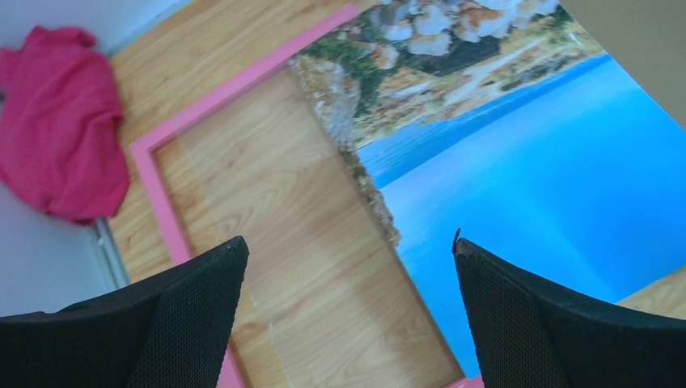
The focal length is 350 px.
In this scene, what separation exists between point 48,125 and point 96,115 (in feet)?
0.181

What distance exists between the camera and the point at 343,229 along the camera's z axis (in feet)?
1.248

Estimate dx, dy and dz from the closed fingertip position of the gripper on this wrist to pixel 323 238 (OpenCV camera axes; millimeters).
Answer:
(-27, 26, 233)

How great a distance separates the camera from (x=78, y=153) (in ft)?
1.386

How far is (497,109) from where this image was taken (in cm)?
36.0

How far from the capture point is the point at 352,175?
1.292 feet

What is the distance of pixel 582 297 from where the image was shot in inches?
3.31

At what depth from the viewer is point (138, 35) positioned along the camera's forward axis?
51.2 centimetres

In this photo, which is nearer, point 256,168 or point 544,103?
point 544,103

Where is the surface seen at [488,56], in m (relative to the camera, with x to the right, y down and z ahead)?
(0.153, -0.156, 0.382)

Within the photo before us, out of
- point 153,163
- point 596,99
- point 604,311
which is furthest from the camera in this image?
point 153,163

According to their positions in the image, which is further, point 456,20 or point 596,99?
point 456,20

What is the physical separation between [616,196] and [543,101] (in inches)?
4.59

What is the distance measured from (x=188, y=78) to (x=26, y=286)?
0.306 metres

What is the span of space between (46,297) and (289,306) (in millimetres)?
275

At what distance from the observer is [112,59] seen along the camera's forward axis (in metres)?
0.509

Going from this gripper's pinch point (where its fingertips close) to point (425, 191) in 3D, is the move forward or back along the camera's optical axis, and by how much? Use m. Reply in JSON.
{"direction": "forward", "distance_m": 0.207}

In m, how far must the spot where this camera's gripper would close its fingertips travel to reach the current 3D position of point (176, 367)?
0.078

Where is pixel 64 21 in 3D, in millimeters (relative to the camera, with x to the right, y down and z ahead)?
(-390, -241, 472)

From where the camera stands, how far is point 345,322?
35.7 centimetres

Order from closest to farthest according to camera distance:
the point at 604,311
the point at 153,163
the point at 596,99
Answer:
the point at 604,311 → the point at 596,99 → the point at 153,163

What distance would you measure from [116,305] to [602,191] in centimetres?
38.9

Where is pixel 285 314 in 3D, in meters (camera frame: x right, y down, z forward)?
(-0.068, 0.124, 0.372)

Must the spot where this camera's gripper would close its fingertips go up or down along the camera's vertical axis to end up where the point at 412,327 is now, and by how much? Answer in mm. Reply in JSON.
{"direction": "down", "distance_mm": 110}

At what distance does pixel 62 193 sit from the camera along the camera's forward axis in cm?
42.1

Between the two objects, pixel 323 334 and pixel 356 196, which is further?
pixel 356 196

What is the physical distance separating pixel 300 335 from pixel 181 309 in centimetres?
29.5
